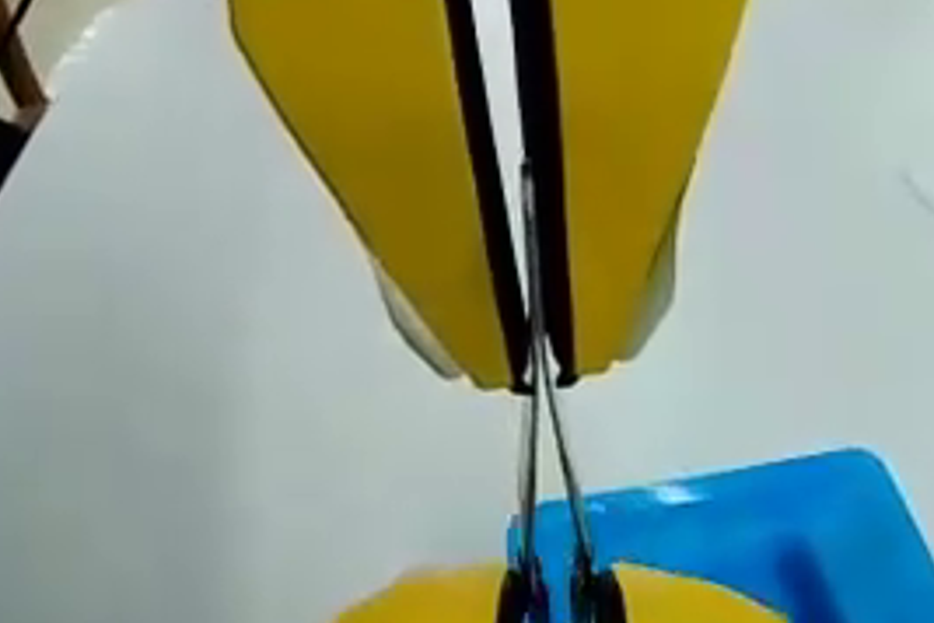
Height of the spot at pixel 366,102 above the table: 19.9 cm
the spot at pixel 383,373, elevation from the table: 0.0 cm
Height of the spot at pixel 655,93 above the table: 20.1 cm
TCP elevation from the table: 10.7 cm
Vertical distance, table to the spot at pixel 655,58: 20.4 cm
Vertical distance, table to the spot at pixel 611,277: 18.4 cm
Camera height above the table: 23.2 cm
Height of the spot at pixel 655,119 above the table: 19.8 cm
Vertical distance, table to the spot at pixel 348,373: 0.0 cm
